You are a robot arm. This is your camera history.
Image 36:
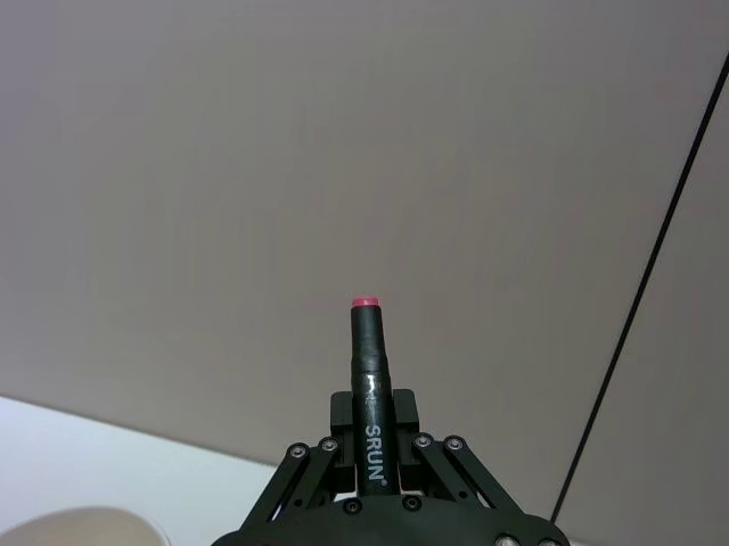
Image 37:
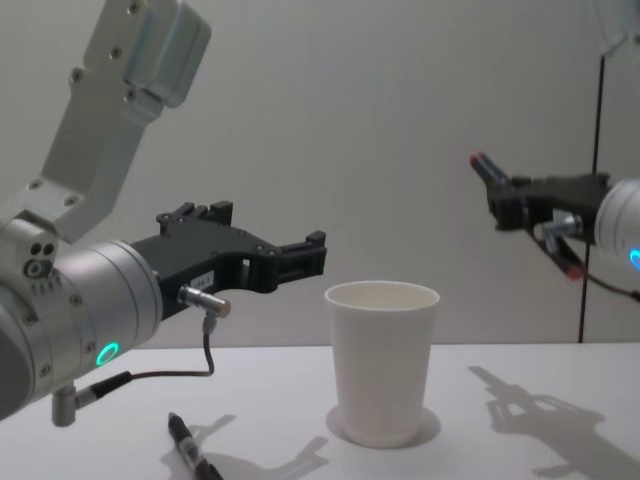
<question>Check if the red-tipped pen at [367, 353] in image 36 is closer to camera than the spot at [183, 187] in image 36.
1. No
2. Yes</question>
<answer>2.</answer>
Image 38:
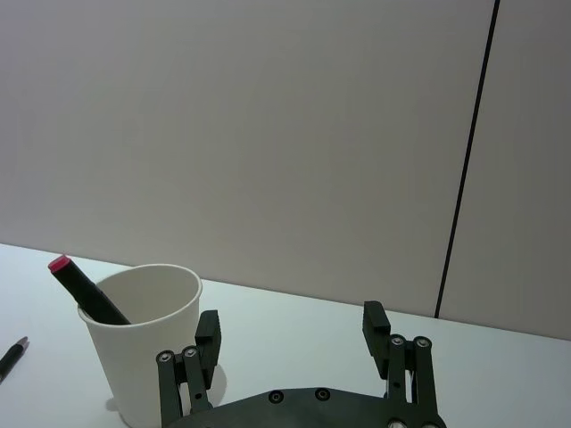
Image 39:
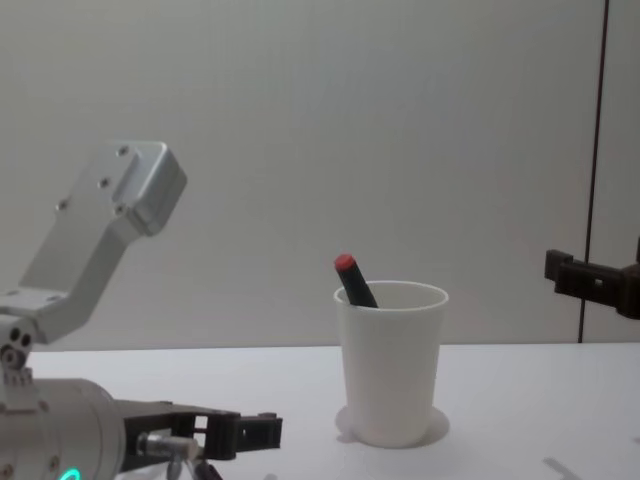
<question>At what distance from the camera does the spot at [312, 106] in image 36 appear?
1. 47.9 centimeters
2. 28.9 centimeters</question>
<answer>2.</answer>
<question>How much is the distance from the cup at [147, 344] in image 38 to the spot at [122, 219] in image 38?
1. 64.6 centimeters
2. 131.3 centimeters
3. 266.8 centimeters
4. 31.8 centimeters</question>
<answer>4.</answer>
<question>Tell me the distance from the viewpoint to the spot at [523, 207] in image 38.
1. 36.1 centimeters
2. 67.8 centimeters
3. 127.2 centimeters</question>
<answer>1.</answer>
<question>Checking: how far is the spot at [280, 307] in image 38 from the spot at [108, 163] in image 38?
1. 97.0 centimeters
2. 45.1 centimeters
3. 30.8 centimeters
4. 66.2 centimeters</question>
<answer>3.</answer>
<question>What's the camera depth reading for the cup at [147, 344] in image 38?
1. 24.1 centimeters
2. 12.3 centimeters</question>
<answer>1.</answer>
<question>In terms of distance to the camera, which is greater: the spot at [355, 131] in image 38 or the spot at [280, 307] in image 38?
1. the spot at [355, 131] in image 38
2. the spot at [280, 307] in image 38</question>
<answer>2.</answer>
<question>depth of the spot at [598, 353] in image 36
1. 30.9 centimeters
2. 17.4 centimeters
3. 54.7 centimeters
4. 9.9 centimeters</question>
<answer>1.</answer>
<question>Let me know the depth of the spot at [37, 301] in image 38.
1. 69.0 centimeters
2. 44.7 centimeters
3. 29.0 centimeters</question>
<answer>2.</answer>
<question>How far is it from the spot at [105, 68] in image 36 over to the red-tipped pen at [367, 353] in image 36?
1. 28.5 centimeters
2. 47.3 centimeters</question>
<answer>1.</answer>
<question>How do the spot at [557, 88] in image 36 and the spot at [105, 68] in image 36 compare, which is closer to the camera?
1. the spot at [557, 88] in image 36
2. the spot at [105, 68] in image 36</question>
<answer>1.</answer>
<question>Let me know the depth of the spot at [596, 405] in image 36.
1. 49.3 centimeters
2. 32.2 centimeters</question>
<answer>2.</answer>
